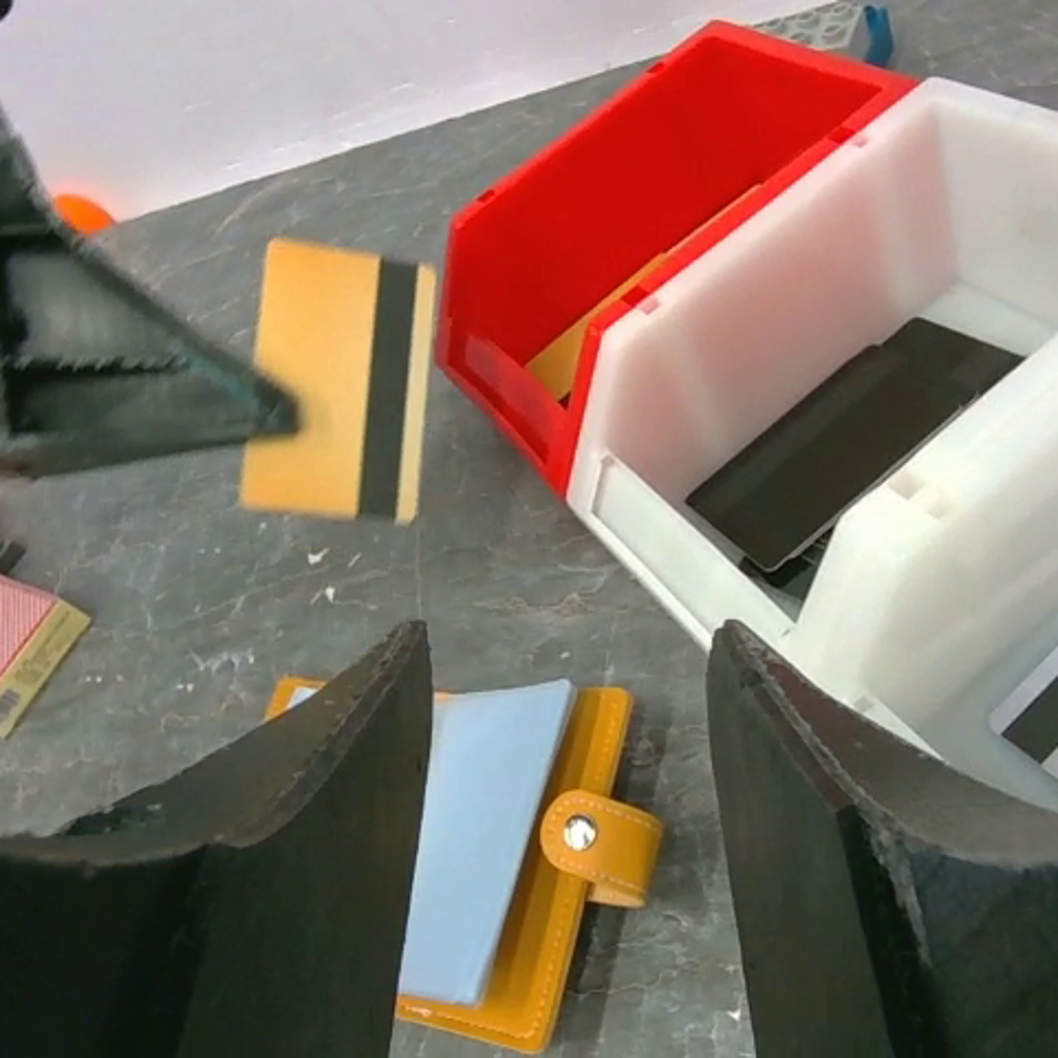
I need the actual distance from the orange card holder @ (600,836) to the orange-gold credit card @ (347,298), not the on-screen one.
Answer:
7.0 in.
